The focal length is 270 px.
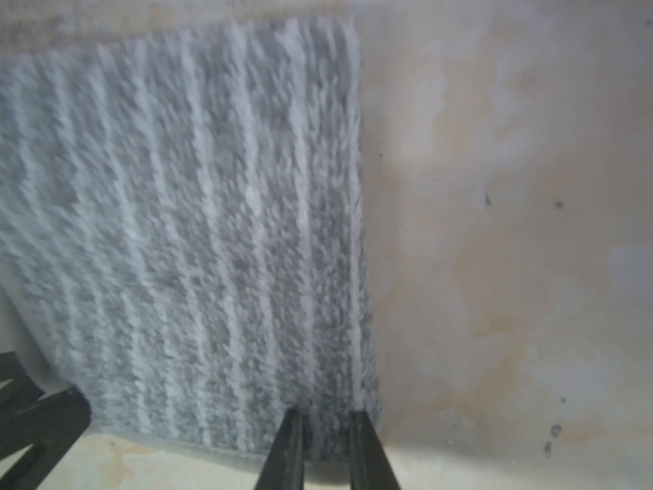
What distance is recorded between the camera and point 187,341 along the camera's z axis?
9.2 centimetres

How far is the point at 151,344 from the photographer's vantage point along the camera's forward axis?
9.4cm

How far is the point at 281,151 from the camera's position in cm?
7.3

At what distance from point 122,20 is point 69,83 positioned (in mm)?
36

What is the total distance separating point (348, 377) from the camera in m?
0.09

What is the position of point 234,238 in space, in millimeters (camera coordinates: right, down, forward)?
(-26, -2, 79)

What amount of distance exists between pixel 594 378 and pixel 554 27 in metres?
0.10

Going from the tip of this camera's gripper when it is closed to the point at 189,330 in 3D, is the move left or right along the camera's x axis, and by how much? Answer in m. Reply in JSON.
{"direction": "left", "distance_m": 0.049}

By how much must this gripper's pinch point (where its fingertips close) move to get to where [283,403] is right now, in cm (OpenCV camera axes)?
(-1.9, -0.3, 0.1)

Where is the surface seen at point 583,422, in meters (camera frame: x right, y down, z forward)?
(0.082, 0.053, 0.082)

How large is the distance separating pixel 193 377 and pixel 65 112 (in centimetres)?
8.3

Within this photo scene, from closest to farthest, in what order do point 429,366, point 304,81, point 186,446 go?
point 304,81
point 429,366
point 186,446

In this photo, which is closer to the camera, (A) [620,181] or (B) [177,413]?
(A) [620,181]

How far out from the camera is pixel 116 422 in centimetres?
11.4

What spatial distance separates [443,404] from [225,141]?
0.338ft

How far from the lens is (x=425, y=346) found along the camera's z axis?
91 mm

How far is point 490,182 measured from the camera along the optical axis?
0.08m

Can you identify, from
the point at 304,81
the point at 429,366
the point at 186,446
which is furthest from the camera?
the point at 186,446

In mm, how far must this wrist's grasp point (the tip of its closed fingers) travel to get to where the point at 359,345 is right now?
26

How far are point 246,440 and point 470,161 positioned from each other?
0.12m

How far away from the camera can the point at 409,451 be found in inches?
3.78

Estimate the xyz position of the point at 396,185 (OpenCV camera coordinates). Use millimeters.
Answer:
(23, -17, 88)

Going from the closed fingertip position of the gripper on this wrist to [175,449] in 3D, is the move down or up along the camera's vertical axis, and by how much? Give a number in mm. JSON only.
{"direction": "down", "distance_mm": 26}

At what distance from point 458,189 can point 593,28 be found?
0.163ft

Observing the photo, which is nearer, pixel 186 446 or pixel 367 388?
pixel 367 388

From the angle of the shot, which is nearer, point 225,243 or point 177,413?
point 225,243

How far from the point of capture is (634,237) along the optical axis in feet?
0.25
